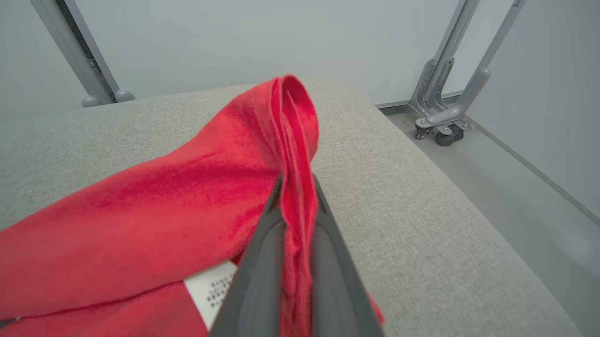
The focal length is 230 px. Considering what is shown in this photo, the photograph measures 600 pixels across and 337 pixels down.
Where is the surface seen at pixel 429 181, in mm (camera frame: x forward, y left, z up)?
(225, -128, -16)

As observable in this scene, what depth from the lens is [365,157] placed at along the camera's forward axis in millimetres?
240

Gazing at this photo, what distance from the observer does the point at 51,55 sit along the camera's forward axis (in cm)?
45.9

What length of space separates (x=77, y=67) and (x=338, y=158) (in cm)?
63.9

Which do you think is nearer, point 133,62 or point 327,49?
point 133,62

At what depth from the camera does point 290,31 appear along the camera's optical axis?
594 mm

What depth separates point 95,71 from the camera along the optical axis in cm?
52.6

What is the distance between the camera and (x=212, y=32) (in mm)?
540

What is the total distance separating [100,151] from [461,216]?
356 mm

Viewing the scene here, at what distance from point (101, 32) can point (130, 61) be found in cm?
7.4

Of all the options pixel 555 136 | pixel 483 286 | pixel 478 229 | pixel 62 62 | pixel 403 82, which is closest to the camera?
pixel 483 286

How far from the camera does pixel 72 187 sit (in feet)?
0.646

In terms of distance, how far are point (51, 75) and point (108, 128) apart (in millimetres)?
428

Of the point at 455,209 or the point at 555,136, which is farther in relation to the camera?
the point at 555,136

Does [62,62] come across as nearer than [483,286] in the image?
No

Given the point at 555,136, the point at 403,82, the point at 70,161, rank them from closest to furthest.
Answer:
the point at 70,161 → the point at 555,136 → the point at 403,82

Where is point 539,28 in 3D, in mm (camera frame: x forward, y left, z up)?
(499, -561, 319)

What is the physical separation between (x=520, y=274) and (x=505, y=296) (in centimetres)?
2.9

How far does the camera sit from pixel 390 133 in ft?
0.906

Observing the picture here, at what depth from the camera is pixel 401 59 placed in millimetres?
763

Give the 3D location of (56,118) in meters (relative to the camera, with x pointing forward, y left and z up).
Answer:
(0.289, 0.323, 0.062)

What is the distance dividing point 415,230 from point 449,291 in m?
0.048

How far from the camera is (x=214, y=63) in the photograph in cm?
59.2
